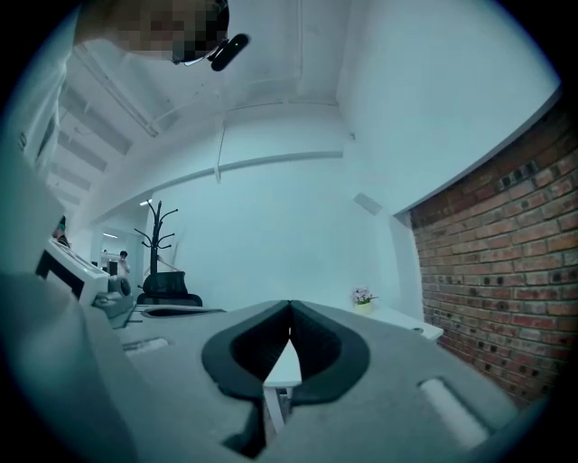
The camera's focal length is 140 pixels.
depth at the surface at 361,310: 77.9 cm
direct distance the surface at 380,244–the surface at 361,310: 56.7 cm
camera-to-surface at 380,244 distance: 102.7 cm
